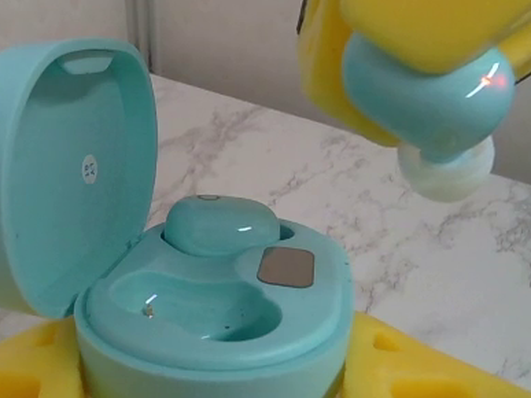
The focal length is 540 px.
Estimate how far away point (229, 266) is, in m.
0.088
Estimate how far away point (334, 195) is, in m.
0.599
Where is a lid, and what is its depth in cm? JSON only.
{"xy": [55, 135], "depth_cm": 8.9}
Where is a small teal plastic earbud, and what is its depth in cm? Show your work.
Position in the image: (207, 225)
Edges: (165, 225), (279, 225)
Size in pixels = 279 - 165 = 114 px
Physical size ≈ 2.1 cm
Depth = focal length * physical size / size in pixels = 540 * 2.1 / 114 = 9.9 cm
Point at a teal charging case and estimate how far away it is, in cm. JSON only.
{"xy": [214, 354], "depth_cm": 6.3}
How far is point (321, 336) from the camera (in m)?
0.069
